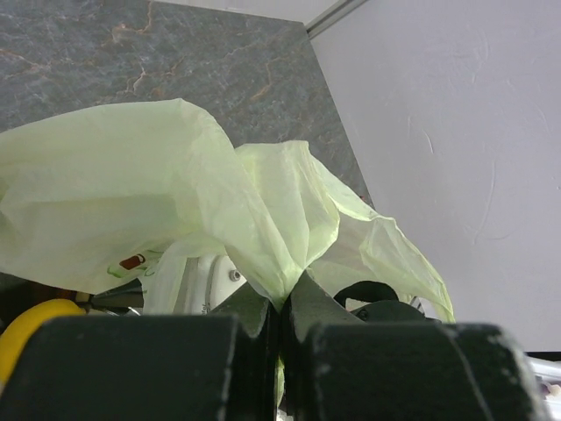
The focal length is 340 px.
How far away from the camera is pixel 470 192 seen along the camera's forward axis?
76.8cm

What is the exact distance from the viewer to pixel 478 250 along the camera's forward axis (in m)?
0.798

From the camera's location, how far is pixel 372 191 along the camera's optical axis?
2.938ft

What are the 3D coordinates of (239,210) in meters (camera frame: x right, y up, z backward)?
(-0.015, 0.001, -0.110)

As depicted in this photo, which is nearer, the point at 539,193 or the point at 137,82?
the point at 137,82

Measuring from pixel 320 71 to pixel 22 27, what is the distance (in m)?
0.600

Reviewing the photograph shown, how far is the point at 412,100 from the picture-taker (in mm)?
774

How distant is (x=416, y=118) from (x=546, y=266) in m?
0.422

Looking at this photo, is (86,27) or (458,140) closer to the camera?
(86,27)

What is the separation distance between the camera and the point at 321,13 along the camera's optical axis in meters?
0.802

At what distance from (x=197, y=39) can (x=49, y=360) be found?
60.6cm

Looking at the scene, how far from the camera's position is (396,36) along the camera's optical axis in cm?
75.0

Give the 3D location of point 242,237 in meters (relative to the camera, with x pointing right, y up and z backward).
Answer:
(-0.013, -0.008, -0.105)

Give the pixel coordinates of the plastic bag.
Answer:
(131, 193)

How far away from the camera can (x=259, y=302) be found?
0.089 meters

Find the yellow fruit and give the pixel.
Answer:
(24, 329)

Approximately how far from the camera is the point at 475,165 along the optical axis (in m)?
0.743

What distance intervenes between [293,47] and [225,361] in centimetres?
81.0

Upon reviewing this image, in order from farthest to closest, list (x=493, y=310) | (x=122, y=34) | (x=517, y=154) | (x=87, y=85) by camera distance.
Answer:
(x=493, y=310) > (x=517, y=154) > (x=122, y=34) > (x=87, y=85)
